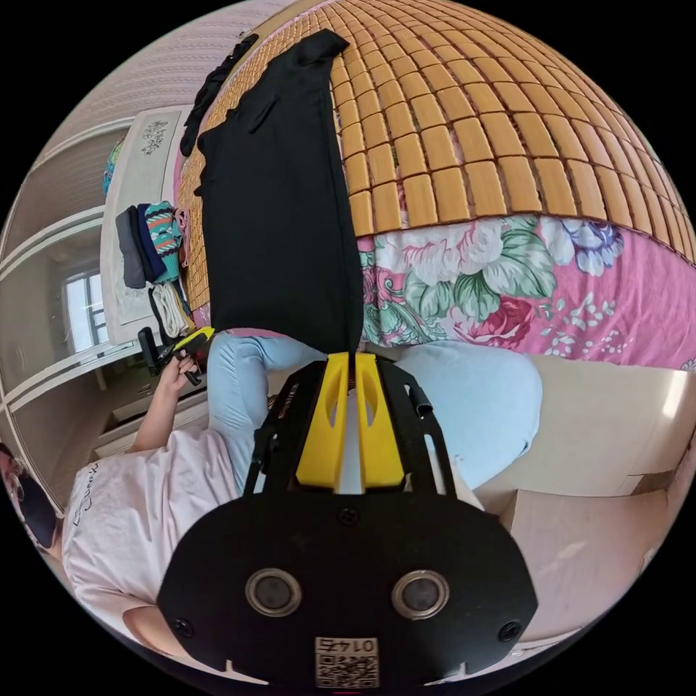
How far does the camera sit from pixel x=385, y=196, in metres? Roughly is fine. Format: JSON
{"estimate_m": 0.13}

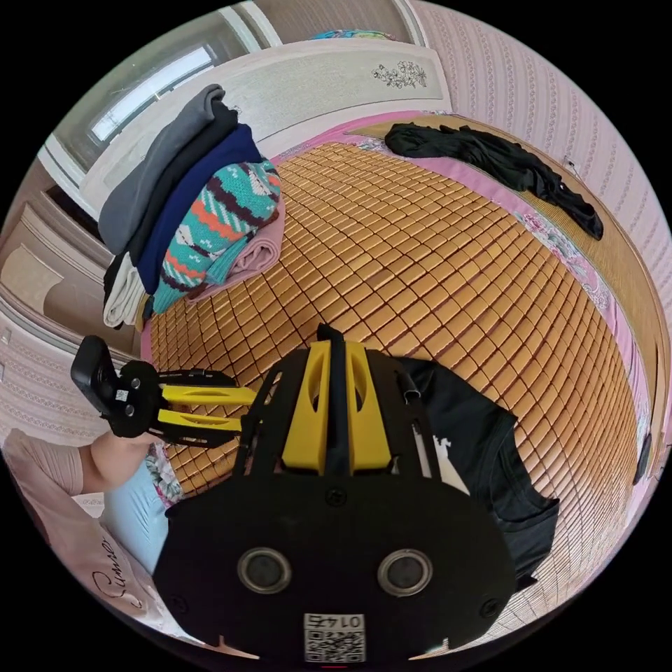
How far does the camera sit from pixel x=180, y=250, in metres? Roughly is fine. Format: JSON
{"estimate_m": 0.22}

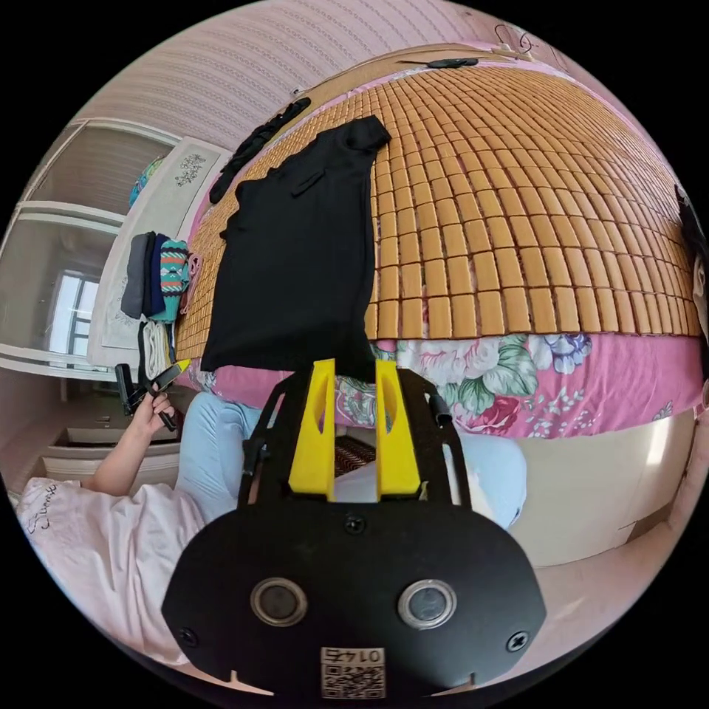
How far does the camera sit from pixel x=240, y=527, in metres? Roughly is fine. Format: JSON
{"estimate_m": 0.04}

